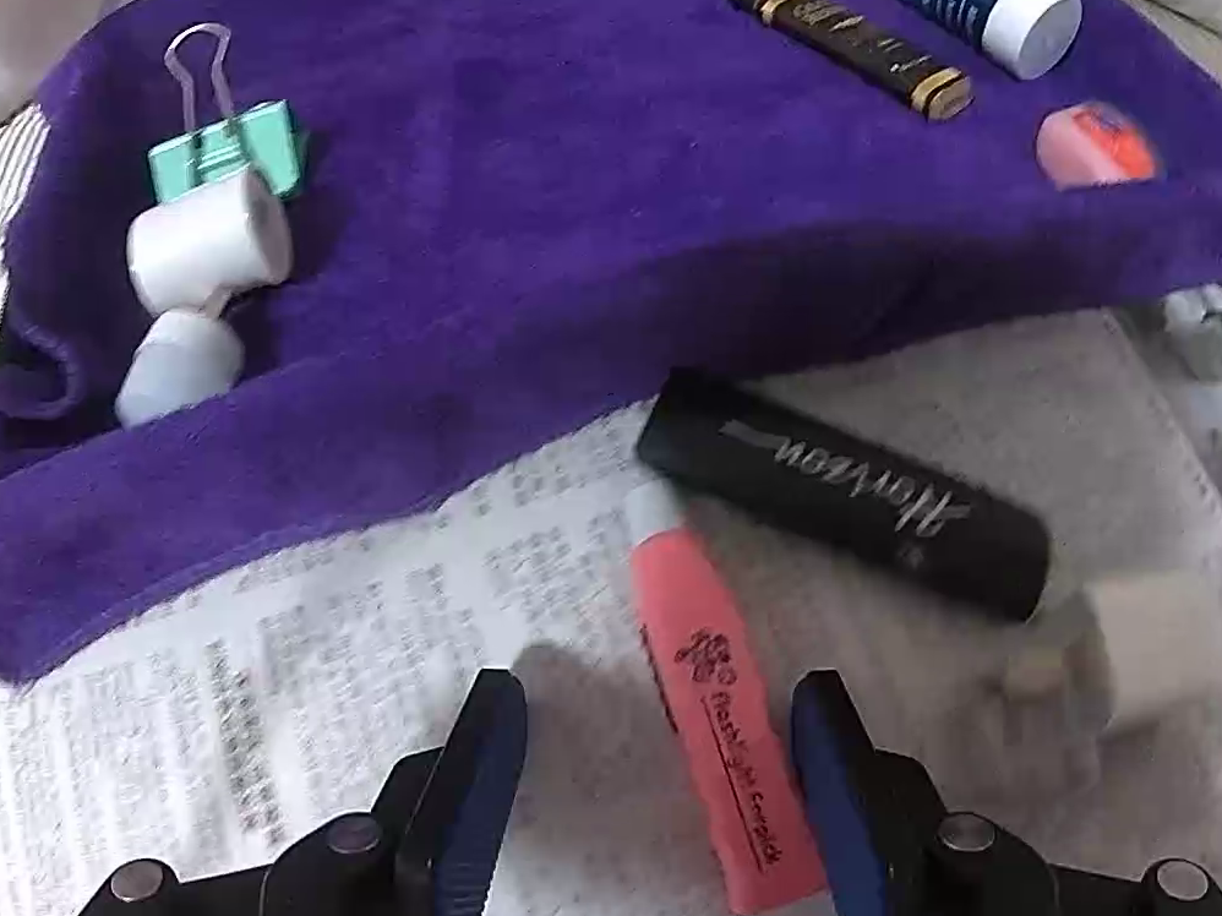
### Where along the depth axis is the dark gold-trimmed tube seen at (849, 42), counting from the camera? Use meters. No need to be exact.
around 0.18 m

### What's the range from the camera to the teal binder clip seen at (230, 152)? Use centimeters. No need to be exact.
around 16 cm

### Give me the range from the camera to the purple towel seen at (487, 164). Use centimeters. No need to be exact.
around 17 cm

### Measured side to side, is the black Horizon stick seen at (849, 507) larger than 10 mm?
yes

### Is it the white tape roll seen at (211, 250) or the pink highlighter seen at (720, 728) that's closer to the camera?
the pink highlighter

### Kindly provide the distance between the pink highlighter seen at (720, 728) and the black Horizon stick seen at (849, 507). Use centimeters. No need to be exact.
around 5 cm

